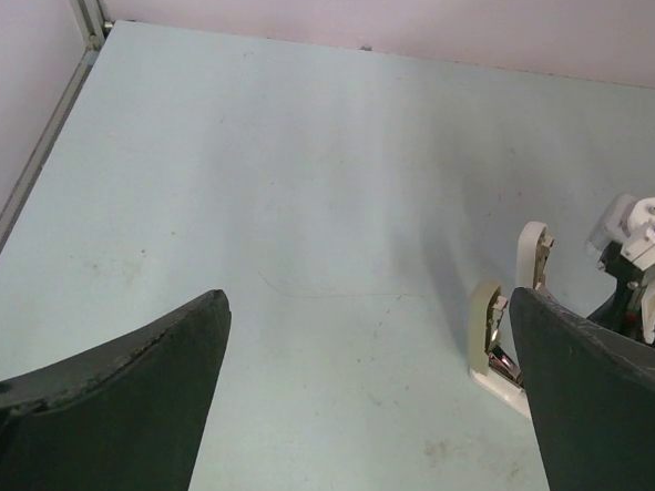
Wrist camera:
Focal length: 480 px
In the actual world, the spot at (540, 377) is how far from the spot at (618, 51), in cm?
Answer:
73.6
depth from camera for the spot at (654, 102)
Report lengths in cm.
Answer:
67.6
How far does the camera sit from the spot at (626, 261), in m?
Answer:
0.242
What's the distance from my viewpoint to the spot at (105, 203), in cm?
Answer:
49.9
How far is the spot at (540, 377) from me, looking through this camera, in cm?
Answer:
11.7
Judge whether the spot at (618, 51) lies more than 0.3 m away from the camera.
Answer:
Yep.
